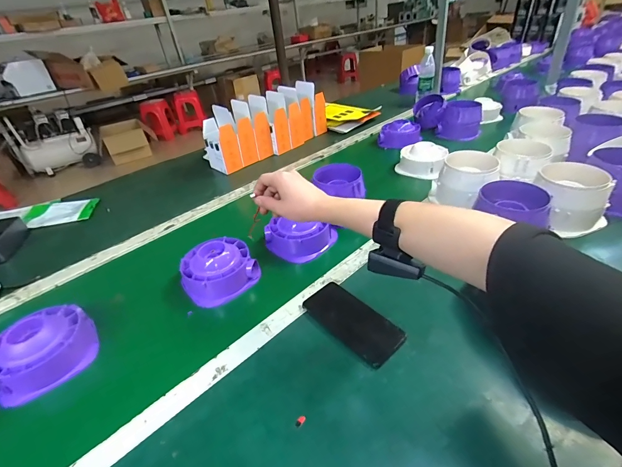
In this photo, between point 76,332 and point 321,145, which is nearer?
point 76,332

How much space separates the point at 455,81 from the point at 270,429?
1.537m

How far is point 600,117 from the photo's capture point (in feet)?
2.676

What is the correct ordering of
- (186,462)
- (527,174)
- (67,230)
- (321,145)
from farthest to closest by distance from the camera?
(321,145) > (67,230) > (527,174) > (186,462)

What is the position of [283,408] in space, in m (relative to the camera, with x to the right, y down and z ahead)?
(-0.035, 0.223, 0.408)

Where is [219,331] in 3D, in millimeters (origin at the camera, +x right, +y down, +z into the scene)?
(-179, 191, 624)

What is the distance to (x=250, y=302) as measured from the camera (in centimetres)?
64.1

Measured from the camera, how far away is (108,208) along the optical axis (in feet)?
2.873

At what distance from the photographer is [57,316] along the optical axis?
1.692 feet

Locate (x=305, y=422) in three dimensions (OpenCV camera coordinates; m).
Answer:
(-0.006, 0.230, 0.390)

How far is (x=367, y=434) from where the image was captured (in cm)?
37.4

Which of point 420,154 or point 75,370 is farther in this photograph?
point 420,154

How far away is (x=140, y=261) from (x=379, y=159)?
0.757 m

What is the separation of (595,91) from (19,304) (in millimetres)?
1654

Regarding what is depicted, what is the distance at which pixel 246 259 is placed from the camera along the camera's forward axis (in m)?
0.597

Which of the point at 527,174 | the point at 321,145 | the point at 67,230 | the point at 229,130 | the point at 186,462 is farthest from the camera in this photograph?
the point at 321,145

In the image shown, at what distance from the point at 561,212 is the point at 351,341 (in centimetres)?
47.6

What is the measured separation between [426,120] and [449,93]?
1.280ft

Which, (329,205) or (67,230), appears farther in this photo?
(67,230)

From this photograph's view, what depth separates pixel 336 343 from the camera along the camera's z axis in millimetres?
473

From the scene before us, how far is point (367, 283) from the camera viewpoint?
56.1 centimetres

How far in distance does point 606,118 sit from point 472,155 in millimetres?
392

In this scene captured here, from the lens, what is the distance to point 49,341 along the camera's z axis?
0.484 m
